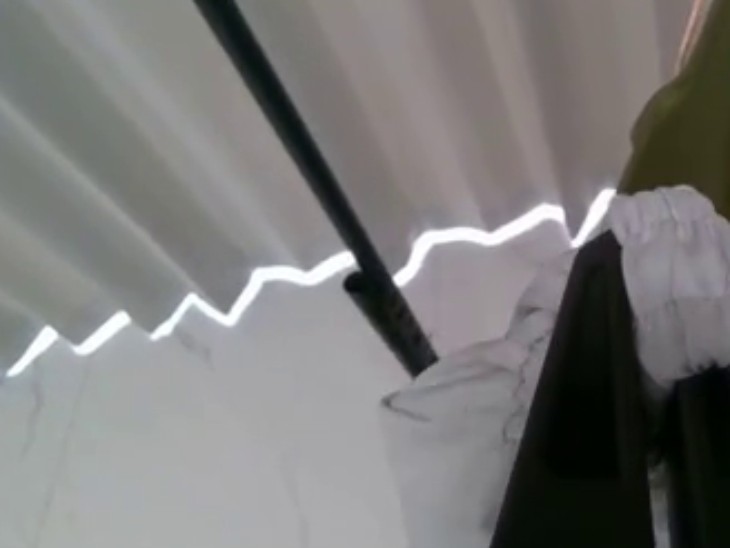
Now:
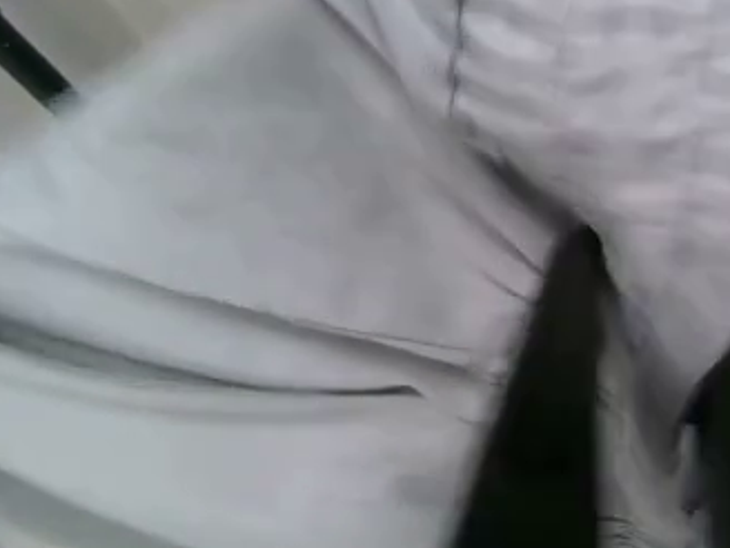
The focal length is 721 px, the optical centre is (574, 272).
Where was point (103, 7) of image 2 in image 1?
out of view
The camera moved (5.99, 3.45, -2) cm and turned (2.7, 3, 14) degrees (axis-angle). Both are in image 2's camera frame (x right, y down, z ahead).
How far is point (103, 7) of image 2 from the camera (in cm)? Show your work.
Same point in image 1: out of view, so can't triangulate
Depth by eye ≈ 101.8 cm
